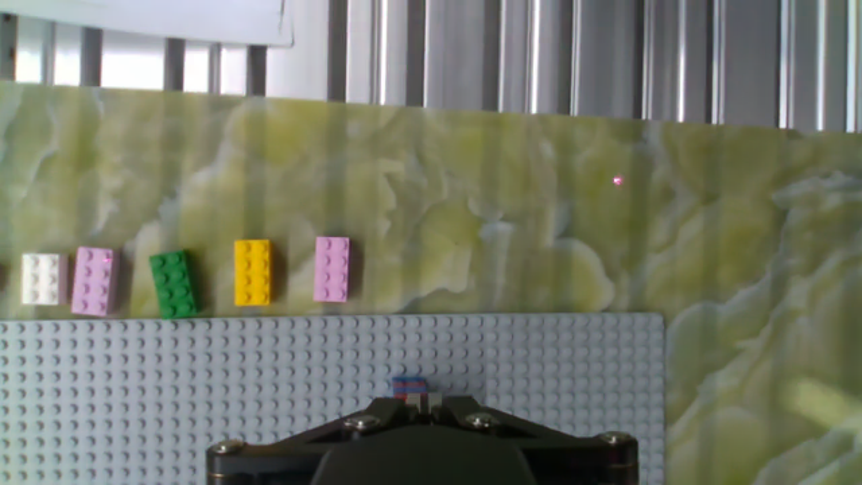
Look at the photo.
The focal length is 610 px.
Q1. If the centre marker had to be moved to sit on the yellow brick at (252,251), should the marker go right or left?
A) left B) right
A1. A) left

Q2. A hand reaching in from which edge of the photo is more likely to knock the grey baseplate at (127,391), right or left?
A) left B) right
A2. A) left

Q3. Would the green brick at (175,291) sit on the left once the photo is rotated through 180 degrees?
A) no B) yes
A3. A) no

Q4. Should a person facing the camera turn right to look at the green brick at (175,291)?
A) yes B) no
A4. A) yes

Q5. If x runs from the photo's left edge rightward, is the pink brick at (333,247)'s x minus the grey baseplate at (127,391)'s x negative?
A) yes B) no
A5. B) no

